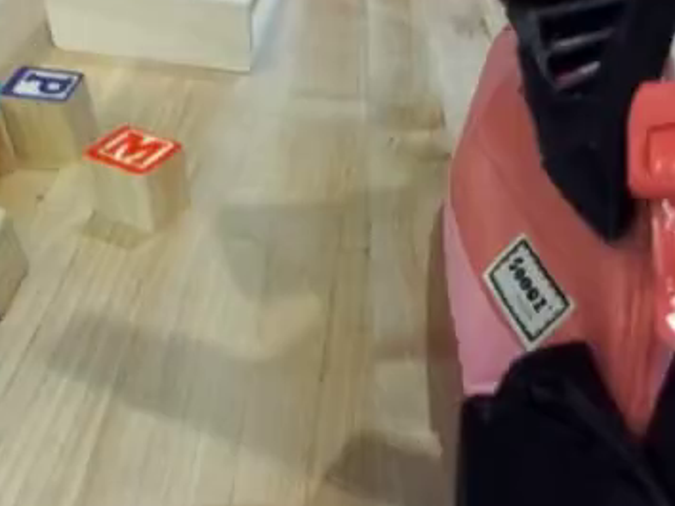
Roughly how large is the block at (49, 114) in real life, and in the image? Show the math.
Physical size ≈ 4.8 cm
Opposite edges: (39, 67), (60, 166)
Size in pixels = √((60 − 39)² + (166 − 67)²) = 101 px
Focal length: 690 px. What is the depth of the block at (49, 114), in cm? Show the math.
Depth = focal length × physical size / size in pixels = 690 × 4.8 / 101 = 32.8 cm
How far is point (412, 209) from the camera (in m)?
0.35
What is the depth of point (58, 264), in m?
0.28
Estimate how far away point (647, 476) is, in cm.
14.7
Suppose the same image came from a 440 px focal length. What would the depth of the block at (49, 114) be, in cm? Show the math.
Depth = focal length × physical size / size in pixels = 440 × 4.8 / 101 = 20.9 cm
